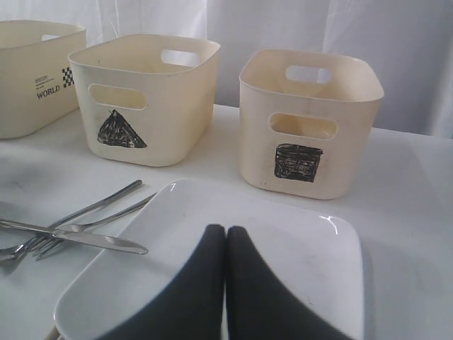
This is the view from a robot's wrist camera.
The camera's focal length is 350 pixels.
Question: What's the depth of the white plate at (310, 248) in this frame? (in cm)
Answer: 36.9 cm.

Question: how far is the square bin at (306, 129) off the gripper centerline, left or right? (in cm)
Answer: 12.8 cm right.

Question: Do you need to move left to be aligned with the white plate? Return a boolean.
Answer: False

Question: How far must you still advance to be level with the square bin at (306, 129)? (in cm)
Answer: 41.2 cm.

